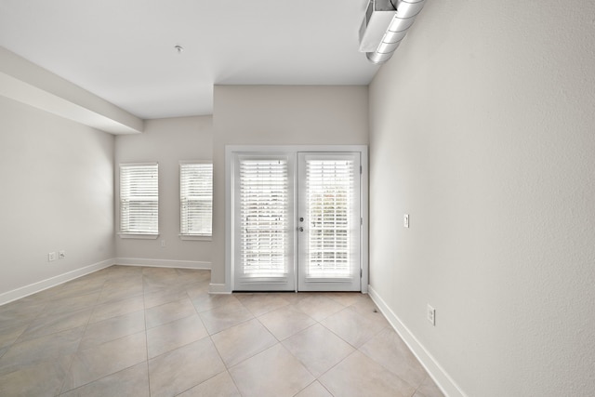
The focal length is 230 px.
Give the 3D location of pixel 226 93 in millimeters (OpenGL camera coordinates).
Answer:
(-965, 1426, -3088)

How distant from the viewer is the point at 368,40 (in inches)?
74.5

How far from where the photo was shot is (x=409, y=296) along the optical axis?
6.59 ft

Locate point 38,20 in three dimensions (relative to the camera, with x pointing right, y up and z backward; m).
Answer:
(-2.25, 1.54, -1.98)

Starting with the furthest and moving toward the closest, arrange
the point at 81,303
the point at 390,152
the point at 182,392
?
the point at 81,303
the point at 390,152
the point at 182,392

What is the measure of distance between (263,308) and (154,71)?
315cm

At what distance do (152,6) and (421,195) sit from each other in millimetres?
2648

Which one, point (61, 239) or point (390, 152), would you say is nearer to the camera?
point (390, 152)

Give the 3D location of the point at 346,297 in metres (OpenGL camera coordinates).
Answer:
(0.63, -1.28, -2.93)

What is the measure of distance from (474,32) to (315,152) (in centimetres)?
197

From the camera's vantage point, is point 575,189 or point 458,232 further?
point 458,232

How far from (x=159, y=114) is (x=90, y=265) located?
2946mm

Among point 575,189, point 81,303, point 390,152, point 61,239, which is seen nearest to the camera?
point 575,189

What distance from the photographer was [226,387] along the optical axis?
1.56 m

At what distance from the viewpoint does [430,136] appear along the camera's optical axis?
1.68 meters

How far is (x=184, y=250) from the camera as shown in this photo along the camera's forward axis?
4281mm

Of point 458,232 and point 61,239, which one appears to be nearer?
point 458,232

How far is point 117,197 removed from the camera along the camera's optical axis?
177 inches

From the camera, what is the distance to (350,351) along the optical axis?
1.91 m

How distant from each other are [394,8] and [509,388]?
235 cm

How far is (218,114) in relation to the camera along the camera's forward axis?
308 centimetres

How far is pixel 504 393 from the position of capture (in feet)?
3.64

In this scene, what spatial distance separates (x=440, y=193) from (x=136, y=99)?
4259 millimetres
